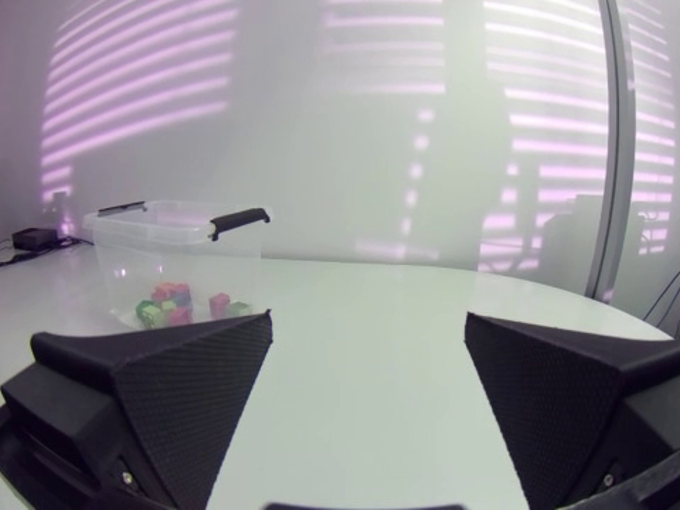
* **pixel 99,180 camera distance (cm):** 82
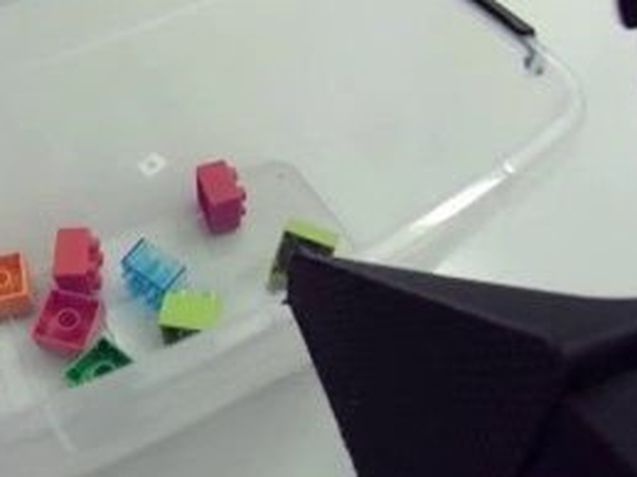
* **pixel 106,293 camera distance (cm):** 31
